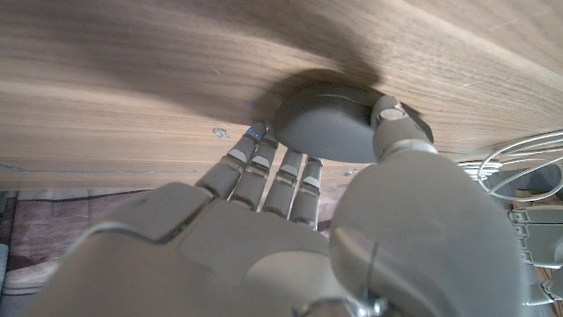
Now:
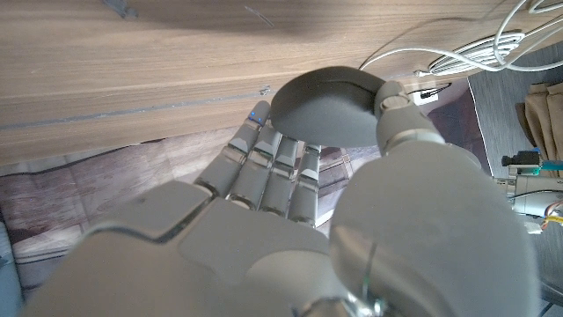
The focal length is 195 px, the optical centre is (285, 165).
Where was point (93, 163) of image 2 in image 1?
[112, 200]
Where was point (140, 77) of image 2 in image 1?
[202, 157]
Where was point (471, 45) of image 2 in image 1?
[460, 164]
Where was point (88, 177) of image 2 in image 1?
[103, 212]
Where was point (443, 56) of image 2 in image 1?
hidden
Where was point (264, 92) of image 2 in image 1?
hidden
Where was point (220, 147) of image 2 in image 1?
hidden
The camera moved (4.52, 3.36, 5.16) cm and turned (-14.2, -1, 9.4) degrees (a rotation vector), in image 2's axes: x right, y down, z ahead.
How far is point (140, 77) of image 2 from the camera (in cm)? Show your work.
In image 1: (202, 157)
Lens distortion: small, but non-square pixels can throw off triangulation
Estimated depth ≈ 22.3 cm
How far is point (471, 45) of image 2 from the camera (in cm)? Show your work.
In image 1: (460, 164)
Lens distortion: small, but non-square pixels can throw off triangulation
Estimated depth ≈ 37.8 cm
